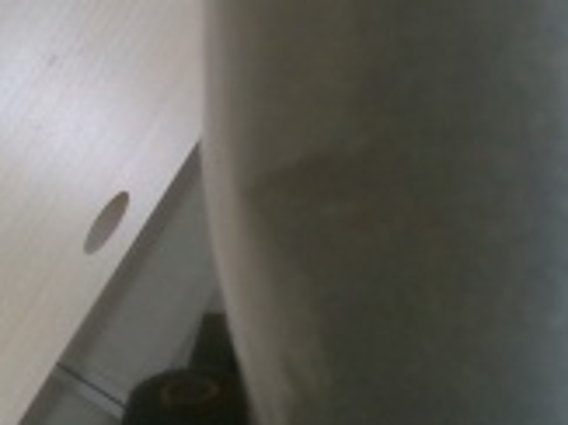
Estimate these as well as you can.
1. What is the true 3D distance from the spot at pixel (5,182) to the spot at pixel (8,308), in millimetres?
They're about 117 millimetres apart.
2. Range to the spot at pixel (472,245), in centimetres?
Roughly 5.7 centimetres from the viewpoint.
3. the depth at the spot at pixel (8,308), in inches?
Roughly 18.0 inches from the viewpoint.
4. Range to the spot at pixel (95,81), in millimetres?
Looks like 404 millimetres.
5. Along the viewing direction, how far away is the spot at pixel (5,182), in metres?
0.370 metres.
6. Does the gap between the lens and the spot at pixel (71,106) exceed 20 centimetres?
yes
